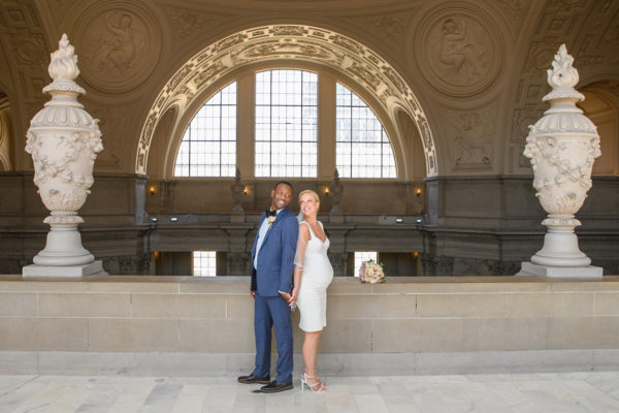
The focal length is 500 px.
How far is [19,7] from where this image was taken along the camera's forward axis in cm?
1541

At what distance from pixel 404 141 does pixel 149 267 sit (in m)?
12.9

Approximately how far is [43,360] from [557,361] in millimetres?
5637

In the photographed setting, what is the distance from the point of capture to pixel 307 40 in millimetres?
20609

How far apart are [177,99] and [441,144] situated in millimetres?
11521

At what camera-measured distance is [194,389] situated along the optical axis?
16.4 ft

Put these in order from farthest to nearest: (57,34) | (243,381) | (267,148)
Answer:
1. (267,148)
2. (57,34)
3. (243,381)

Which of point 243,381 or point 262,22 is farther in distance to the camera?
point 262,22

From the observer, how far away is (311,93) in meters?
24.7

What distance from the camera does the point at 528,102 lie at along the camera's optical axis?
57.4 feet

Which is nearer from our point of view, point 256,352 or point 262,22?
point 256,352

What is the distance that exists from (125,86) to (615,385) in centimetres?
1705

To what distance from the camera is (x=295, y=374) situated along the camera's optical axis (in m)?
5.42

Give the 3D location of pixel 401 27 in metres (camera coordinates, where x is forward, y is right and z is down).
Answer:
(18.20, 3.34, -6.48)

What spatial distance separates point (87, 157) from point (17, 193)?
509 inches

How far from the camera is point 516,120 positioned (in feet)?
57.7

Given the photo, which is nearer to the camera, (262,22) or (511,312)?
(511,312)

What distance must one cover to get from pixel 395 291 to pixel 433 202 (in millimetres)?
14539

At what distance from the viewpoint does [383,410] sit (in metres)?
4.51

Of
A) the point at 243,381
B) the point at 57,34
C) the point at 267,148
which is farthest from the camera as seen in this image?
the point at 267,148

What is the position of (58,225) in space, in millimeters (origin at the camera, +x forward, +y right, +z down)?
(6047, -3021, 229)

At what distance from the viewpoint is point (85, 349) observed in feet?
17.9

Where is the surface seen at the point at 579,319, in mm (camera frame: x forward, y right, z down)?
(5668, 3041, 1273)
